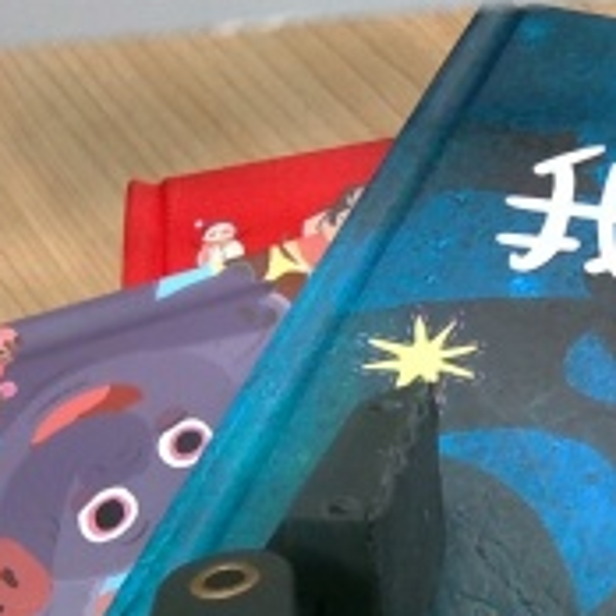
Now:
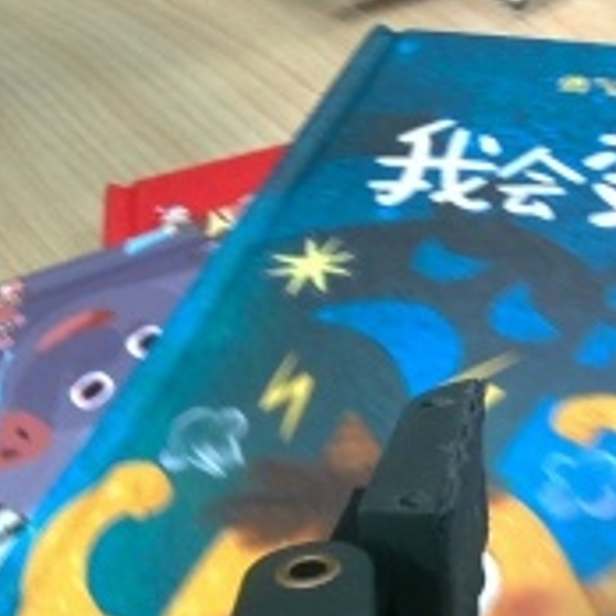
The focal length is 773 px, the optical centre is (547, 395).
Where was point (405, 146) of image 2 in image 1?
[542, 181]
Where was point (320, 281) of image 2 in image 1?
[436, 387]
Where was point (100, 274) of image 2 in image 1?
[122, 326]
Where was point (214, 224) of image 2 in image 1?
[276, 265]
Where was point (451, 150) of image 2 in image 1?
[605, 193]
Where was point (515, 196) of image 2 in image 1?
out of view
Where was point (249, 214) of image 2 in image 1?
[328, 262]
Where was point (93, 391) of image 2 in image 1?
[110, 516]
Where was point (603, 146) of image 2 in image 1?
out of view
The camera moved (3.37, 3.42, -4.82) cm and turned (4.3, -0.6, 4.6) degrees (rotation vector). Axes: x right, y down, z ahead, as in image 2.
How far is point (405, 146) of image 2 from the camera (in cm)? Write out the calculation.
Same point in image 1: (542, 181)
Lens distortion: small
With the camera's turn undone = (542, 181) rotated by (-4.3, 0.6, -4.6) degrees = (536, 243)
Disparity in x = 536 - 405 = 131 px
Pixels from centre = 536 - 547 = -11 px
Depth = (focal length * move right - pixels from centre * move ahead) / disparity = (773 * 3.37 - (-11) * (-4.82)) / 131 = (2605.01 - 53.02) / 131 = 2551.99 / 131 = 19.5 cm
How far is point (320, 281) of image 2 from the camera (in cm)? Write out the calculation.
Same point in image 1: (436, 387)
Lens distortion: small
With the camera's turn undone = (436, 387) rotated by (-4.3, 0.6, -4.6) degrees = (446, 454)
Disparity in y = 454 - 281 = 173 px
Pixels from centre = 454 - 395 = 59 px
Depth = (focal length * move down - pixels from centre * move ahead) / disparity = (773 * 3.42 - 59 * (-4.82)) / 173 = (2643.66 - (-284.38)) / 173 = 2928.04 / 173 = 16.9 cm
